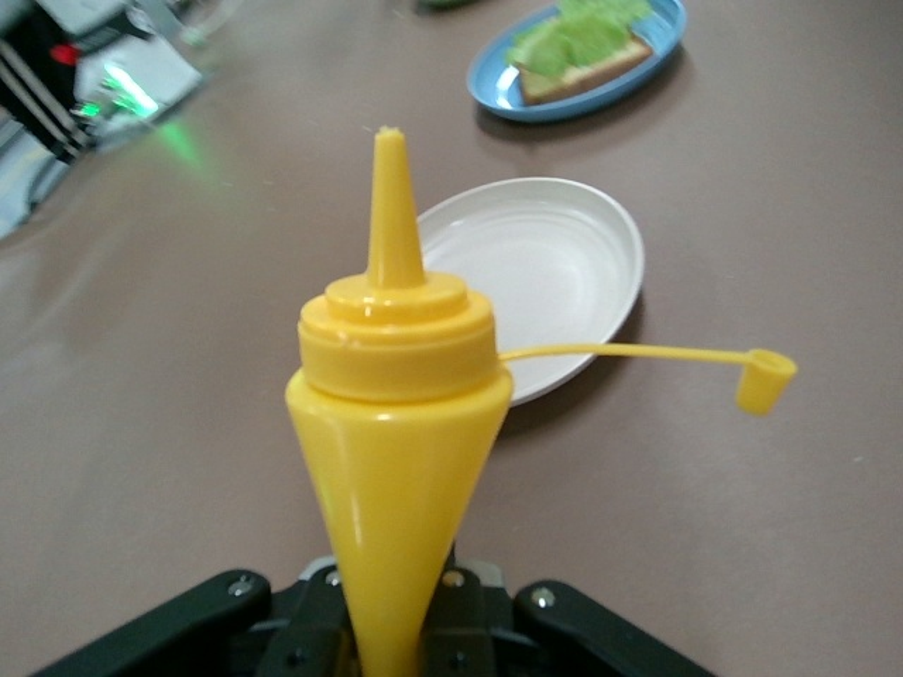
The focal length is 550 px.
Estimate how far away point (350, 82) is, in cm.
74.0
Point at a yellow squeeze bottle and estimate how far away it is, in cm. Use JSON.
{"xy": [400, 394], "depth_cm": 9.1}
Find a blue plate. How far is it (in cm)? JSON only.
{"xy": [494, 85], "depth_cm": 53.7}
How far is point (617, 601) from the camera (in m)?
0.237
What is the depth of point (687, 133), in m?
0.416
